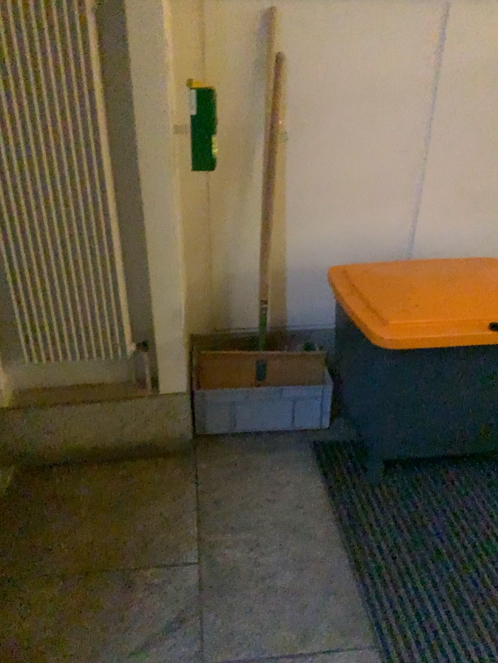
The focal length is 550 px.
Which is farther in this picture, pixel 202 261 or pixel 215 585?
pixel 202 261

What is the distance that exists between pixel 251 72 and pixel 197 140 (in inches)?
16.0

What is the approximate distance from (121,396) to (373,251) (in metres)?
1.26

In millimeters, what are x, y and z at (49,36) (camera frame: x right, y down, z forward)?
(-577, -837, 1598)

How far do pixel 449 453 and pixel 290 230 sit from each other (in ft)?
3.65

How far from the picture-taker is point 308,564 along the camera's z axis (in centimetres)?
176

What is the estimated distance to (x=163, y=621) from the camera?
62.3 inches

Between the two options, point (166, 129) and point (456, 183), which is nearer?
point (166, 129)

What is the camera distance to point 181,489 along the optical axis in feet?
6.77

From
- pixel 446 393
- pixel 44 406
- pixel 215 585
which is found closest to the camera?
pixel 215 585

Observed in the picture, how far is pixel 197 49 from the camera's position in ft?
6.65

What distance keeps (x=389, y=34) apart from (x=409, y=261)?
872 millimetres

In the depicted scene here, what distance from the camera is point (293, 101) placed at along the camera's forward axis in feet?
7.02

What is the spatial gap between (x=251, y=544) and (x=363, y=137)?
1608 mm

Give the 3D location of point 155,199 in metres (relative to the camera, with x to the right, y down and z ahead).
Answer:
(-0.30, -0.41, 1.80)

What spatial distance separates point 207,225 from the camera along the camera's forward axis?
2.37 m

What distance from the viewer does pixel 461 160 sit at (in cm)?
232

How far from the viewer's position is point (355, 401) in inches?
79.5

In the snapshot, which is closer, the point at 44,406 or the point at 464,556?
the point at 464,556

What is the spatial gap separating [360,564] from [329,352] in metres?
0.84

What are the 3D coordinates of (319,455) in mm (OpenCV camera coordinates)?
(290, 537, 2244)

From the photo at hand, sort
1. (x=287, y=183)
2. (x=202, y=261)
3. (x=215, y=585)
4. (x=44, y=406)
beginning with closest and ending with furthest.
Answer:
(x=215, y=585) < (x=44, y=406) < (x=287, y=183) < (x=202, y=261)

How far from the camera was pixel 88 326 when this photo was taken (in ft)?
6.61
